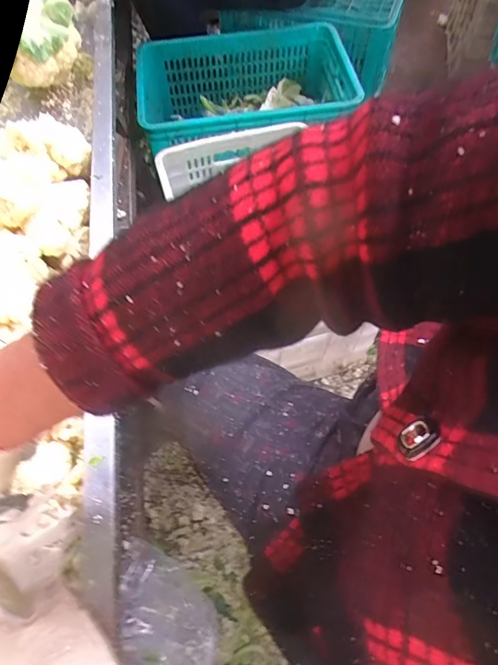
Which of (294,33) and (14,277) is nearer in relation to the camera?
(14,277)

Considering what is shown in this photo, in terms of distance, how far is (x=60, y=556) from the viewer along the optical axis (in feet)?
1.465

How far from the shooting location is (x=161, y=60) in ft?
3.847

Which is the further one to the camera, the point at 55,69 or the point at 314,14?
the point at 314,14

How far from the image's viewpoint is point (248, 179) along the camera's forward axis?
0.649 ft

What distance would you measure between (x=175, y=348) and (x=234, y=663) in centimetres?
73.4

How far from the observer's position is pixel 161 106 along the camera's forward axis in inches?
49.67

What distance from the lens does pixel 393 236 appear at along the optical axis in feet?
0.571

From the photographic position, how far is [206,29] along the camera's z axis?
1498 millimetres

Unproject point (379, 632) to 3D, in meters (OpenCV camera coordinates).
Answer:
(0.066, 0.151, 0.218)

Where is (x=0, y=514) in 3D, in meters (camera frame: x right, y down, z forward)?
(-0.225, 0.165, 0.391)

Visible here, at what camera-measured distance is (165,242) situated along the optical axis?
0.206 metres

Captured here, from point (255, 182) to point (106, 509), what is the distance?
1.233ft

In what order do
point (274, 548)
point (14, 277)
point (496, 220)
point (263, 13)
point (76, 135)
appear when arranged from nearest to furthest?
point (496, 220)
point (274, 548)
point (14, 277)
point (76, 135)
point (263, 13)

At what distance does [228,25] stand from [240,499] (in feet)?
4.726

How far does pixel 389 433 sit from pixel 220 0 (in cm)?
147.1

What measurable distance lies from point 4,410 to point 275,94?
1.246 m

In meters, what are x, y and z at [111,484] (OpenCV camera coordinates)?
(-0.144, 0.158, 0.450)

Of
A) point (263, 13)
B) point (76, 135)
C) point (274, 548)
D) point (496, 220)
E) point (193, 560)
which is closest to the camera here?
point (496, 220)

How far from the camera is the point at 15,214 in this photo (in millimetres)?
582

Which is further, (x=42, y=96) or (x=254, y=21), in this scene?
(x=254, y=21)

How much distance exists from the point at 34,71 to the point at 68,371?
816 millimetres

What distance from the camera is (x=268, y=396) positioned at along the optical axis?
0.498 metres
